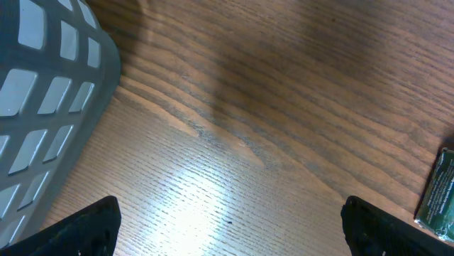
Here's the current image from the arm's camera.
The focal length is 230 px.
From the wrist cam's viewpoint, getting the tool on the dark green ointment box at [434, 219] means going down.
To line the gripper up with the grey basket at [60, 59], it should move 8.8 centimeters left and 5.2 centimeters up.
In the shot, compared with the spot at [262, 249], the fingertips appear higher.
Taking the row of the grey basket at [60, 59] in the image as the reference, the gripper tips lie below it.
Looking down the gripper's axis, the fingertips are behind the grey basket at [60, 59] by 5.2 centimeters.
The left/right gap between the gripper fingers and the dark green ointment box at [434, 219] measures 15.5 centimeters right.
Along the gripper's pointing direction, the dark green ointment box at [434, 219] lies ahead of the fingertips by 5.4 centimeters.
